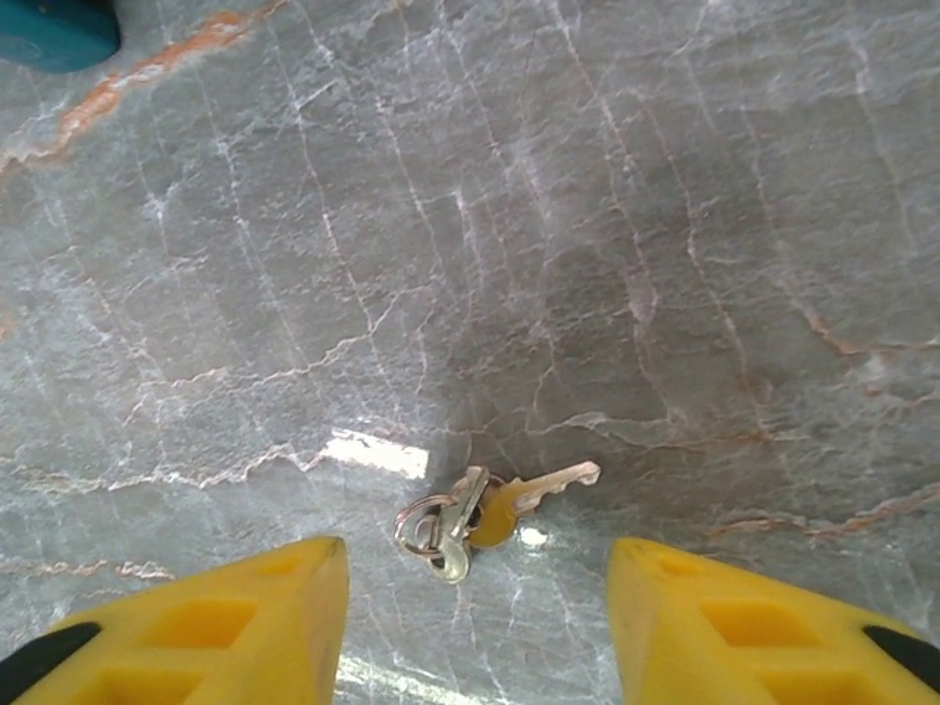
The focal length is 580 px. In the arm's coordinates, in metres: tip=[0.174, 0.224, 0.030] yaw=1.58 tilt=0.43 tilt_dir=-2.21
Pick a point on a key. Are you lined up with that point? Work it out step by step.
Key: pixel (507, 514)
Spot straight below the gripper: (504, 522)
Gap right in the picture ≈ 0.000 m
Gap up in the picture ≈ 0.001 m
Picture right, in the arm's axes = (cos(yaw), sin(yaw)) = (cos(1.58), sin(1.58)) = (-0.009, 1.000)
Picture up, in the arm's axes = (-sin(yaw), cos(yaw)) = (-1.000, -0.009)
Move = gap right × picture right + gap up × picture up = 0.000 × (-0.009, 1.000) + 0.001 × (-1.000, -0.009) = (-0.001, 0.000) m
New position = tip + move = (0.174, 0.224) + (-0.001, 0.000) = (0.173, 0.224) m
Distance to move = √((-0.001)² + 0.000²) = 0.001 m
Lined up (within 0.02 m)? 0.001 < 0.02, so yes
